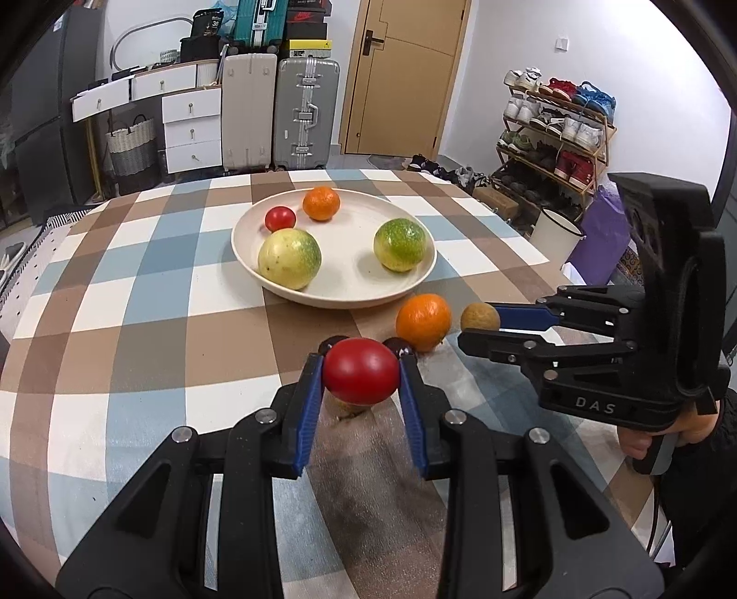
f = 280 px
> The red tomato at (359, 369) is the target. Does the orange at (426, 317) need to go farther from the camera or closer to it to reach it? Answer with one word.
closer
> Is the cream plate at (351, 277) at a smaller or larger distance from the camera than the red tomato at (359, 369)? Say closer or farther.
farther
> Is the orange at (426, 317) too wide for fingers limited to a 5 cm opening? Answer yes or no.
no
